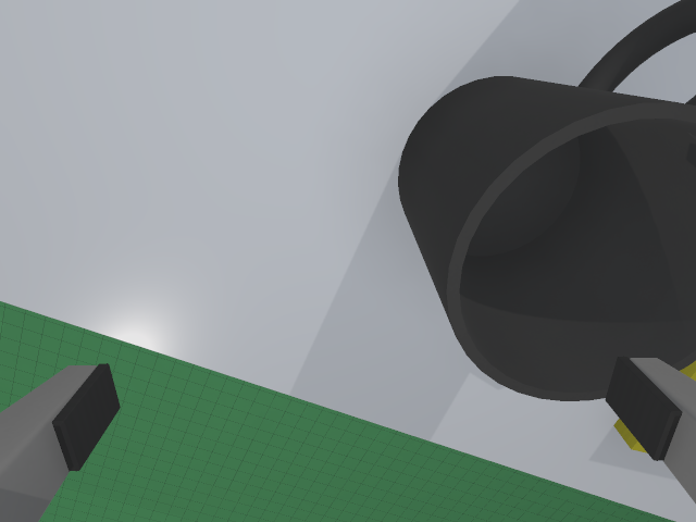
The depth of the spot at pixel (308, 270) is 7.7 inches.
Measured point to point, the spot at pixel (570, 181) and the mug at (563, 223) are 0.7 inches apart.
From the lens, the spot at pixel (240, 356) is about 8.5 inches away.
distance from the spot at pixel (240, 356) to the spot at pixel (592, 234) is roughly 6.4 inches
